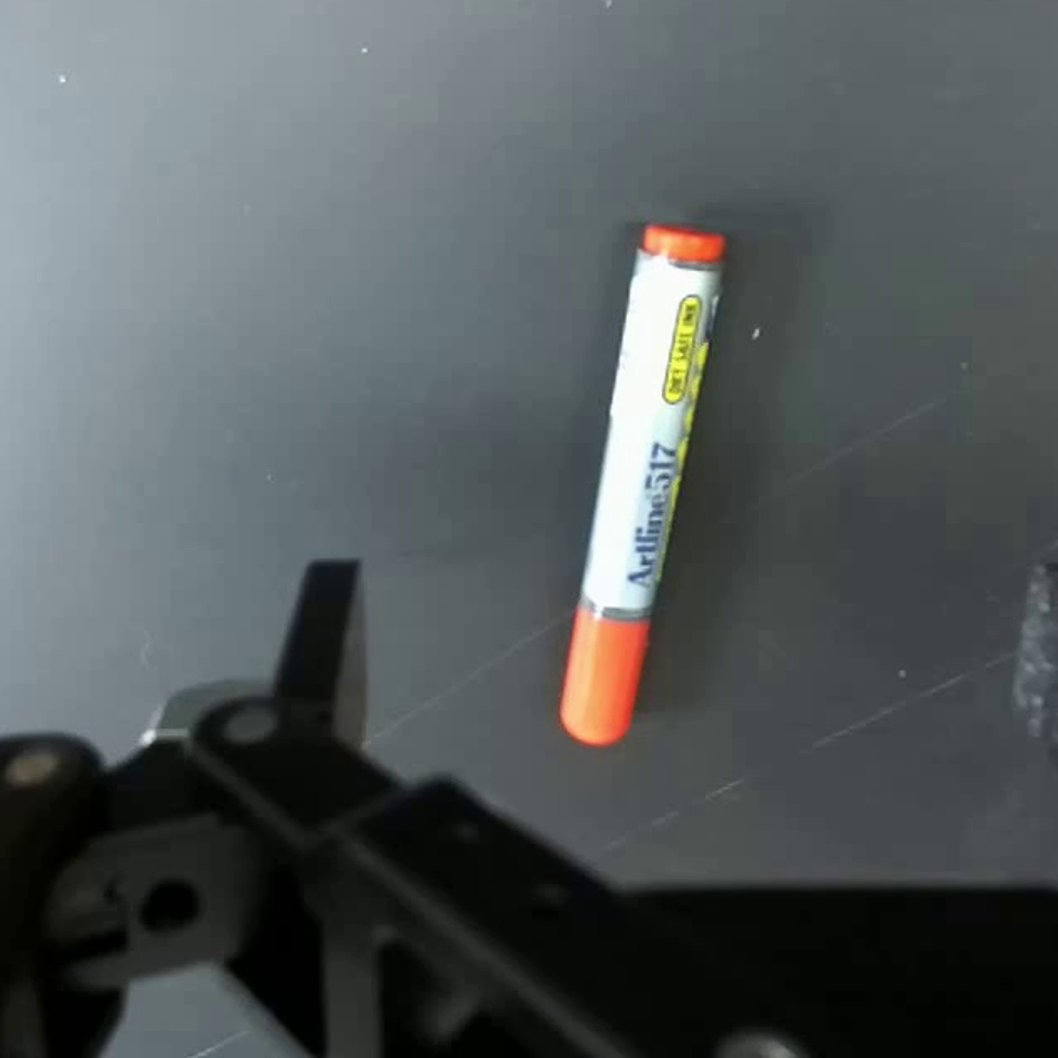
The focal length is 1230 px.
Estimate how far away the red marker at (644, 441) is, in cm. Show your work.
Real span ≈ 13.0 cm
Opposite edges: (587, 743), (686, 226)
Apparent span = √((686 − 587)² + (743 − 226)²) = 526 px
Depth = focal length × real span / apparent span = 1230 × 13.0 / 526 = 30.4 cm
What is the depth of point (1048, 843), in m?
0.320
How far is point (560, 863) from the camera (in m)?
0.089
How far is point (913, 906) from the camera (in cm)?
9.4
